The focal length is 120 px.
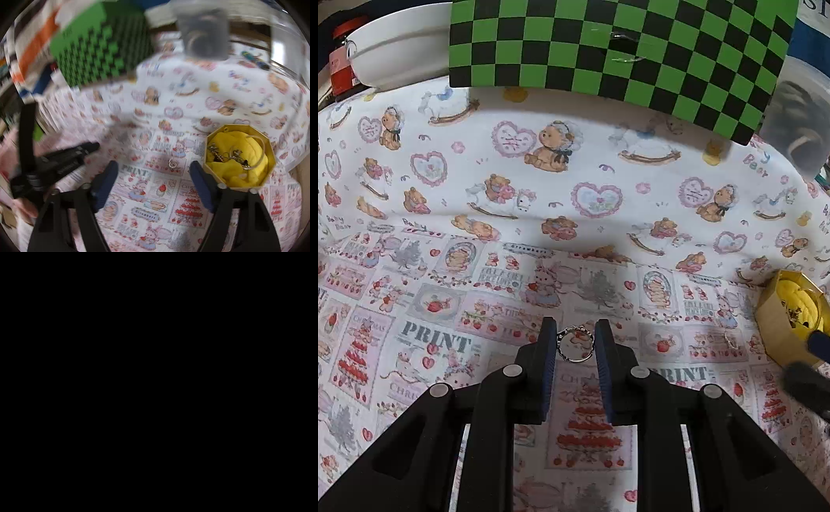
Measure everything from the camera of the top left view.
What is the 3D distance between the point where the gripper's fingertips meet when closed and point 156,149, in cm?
9.6

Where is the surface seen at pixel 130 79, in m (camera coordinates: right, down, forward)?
(-0.039, -0.087, 0.185)

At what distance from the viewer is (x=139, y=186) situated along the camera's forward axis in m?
0.177

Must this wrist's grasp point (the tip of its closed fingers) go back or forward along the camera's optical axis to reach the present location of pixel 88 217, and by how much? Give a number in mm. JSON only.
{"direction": "back", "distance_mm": 85}

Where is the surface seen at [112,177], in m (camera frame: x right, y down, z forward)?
(-0.037, 0.042, 0.095)

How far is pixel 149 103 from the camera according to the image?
21.5 centimetres

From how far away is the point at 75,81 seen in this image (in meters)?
0.197

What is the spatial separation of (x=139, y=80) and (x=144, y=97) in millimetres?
34

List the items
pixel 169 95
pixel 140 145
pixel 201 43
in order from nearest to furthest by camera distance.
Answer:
pixel 201 43 → pixel 169 95 → pixel 140 145

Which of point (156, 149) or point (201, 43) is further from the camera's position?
point (156, 149)

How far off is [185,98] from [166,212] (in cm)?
17.8

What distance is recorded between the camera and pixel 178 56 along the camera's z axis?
159 millimetres

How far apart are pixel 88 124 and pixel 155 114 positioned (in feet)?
0.802

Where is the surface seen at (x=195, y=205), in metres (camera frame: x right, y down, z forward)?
(0.059, 0.106, 0.138)

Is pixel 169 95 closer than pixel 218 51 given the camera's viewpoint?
No

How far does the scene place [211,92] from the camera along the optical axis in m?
0.154

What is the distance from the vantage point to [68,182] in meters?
0.199

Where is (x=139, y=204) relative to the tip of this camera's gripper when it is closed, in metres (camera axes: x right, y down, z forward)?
(-0.024, 0.076, 0.027)

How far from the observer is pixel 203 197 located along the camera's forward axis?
7.5 centimetres

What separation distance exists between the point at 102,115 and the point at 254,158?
0.347 m

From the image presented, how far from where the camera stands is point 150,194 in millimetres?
165

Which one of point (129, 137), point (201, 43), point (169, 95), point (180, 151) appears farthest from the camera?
point (129, 137)

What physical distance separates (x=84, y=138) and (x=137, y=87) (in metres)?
0.219

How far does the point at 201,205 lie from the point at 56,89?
55.8 centimetres

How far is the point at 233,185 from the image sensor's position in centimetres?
11.0

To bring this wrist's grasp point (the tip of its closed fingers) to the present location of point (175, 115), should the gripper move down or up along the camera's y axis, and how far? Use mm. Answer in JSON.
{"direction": "up", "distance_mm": 64}

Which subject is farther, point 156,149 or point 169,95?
point 156,149
